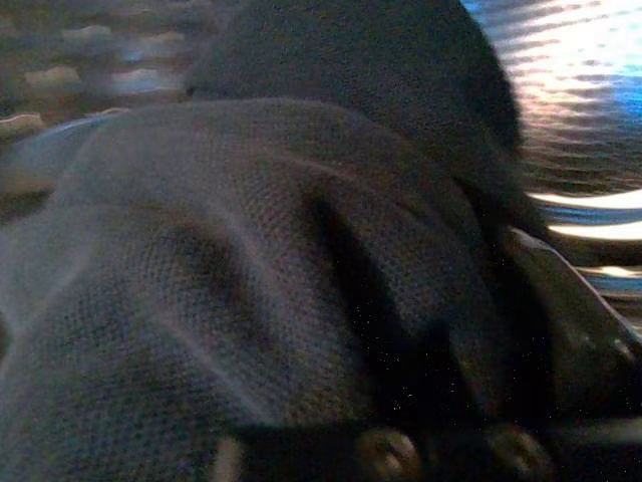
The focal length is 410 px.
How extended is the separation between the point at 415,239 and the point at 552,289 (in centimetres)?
2.9

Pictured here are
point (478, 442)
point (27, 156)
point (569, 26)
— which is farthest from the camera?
point (569, 26)

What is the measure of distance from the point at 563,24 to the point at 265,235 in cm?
43.4

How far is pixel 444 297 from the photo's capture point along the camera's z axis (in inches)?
2.57

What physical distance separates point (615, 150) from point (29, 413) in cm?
47.4

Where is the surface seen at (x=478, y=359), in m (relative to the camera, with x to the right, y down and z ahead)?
(0.026, 0.020, 0.067)

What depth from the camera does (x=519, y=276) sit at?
76 millimetres

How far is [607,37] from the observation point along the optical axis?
36.7 centimetres

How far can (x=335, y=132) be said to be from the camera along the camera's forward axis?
0.248 ft

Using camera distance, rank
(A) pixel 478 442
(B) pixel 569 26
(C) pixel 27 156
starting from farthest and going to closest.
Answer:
1. (B) pixel 569 26
2. (C) pixel 27 156
3. (A) pixel 478 442

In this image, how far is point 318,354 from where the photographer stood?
6.1cm

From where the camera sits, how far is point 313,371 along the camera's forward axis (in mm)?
63

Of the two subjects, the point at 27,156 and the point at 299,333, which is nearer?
the point at 299,333

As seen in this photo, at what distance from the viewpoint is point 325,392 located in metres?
0.064

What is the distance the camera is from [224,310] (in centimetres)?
6.1

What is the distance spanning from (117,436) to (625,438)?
7.7cm

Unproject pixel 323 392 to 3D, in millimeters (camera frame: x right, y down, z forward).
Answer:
(1, 25, 64)

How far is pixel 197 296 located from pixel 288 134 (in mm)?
33

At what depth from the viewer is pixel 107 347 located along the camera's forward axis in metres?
0.065

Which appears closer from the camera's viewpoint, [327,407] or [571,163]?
[327,407]

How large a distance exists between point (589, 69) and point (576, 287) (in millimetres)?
401

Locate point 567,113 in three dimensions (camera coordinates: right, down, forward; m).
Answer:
(0.239, -0.119, 0.391)
